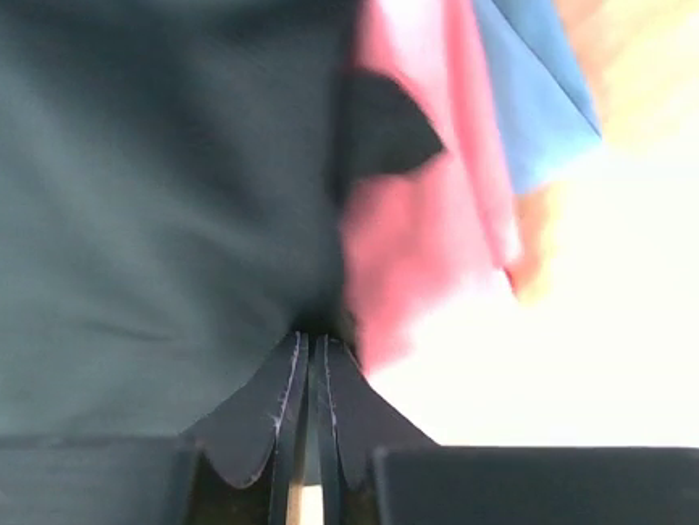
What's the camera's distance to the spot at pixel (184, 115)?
14.2 centimeters.
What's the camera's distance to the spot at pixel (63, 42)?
14.4 centimeters.
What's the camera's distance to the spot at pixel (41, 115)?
14.4 centimeters.
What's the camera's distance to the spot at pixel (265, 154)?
14.1 centimeters.
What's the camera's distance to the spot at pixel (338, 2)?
13.8 centimeters.
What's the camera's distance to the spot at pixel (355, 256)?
16.2 centimeters.
